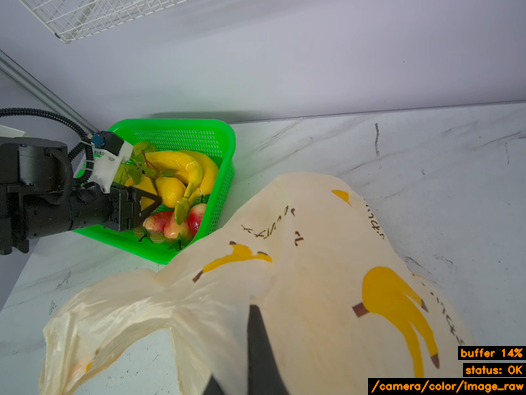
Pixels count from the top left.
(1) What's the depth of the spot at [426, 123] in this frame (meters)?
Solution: 0.423m
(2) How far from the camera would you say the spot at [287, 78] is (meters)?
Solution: 0.435m
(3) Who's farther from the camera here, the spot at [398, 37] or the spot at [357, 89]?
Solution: the spot at [357, 89]
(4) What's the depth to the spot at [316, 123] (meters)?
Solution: 0.480m
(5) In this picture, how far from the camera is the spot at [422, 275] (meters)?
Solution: 0.335m
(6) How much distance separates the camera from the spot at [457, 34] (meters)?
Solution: 0.341m
